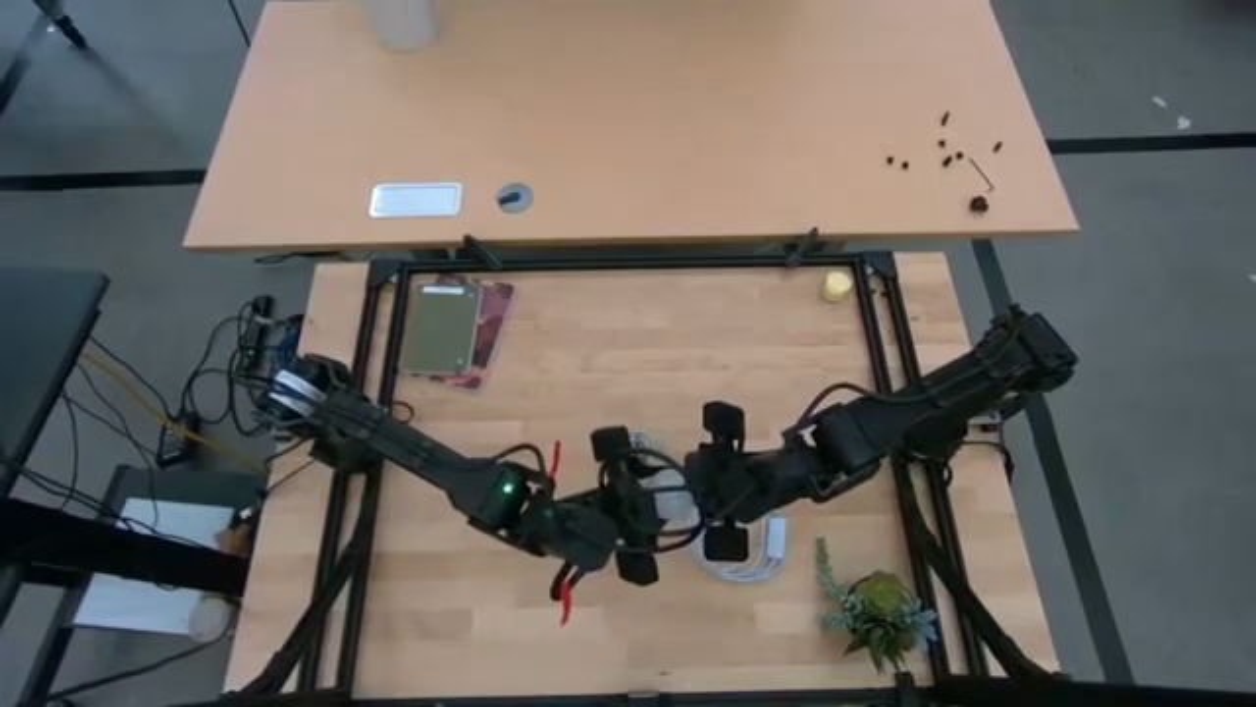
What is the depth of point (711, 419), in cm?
75.7
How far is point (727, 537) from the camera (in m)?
0.708
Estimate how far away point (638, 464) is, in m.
0.740
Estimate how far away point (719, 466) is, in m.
0.694
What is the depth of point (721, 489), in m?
0.686
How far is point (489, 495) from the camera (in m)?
0.657
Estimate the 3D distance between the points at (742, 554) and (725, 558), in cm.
2.9
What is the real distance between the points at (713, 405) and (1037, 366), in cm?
34.0
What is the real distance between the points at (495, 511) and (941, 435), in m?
0.629
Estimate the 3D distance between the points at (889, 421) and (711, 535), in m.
0.234
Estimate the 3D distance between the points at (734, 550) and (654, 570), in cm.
9.6
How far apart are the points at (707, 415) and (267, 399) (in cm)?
48.9
